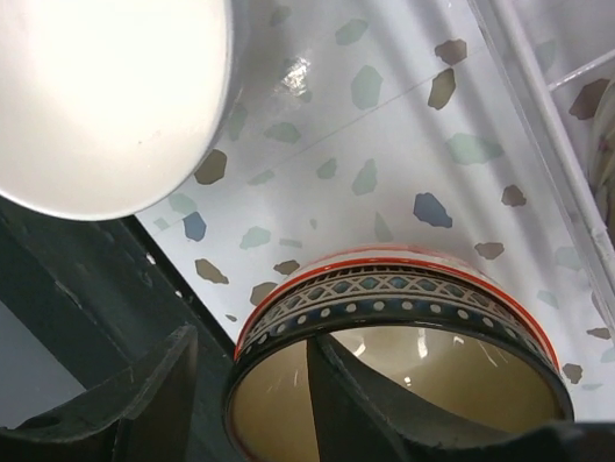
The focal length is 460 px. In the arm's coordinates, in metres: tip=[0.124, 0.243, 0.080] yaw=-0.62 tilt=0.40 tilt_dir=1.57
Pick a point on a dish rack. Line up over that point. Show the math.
Dish rack: at (513, 42)
Spot straight below the gripper: (250, 334)
Gap right in the image ≈ 0.072 m
Gap up in the image ≈ 0.082 m
Image right, in the arm's axes = (cos(yaw), sin(yaw)) = (cos(-0.62), sin(-0.62)) = (0.814, -0.581)
Image up, in the arm's axes = (-sin(yaw), cos(yaw)) = (0.581, 0.814)
Move = gap right × image right + gap up × image up = 0.072 × (0.814, -0.581) + 0.082 × (0.581, 0.814) = (0.106, 0.025) m
New position = tip + move = (0.124, 0.243) + (0.106, 0.025) = (0.230, 0.268) m
Distance to move = √(0.106² + 0.025²) = 0.109 m
Already lined up (within 0.02 m)? 0.109 ≥ 0.02, so no
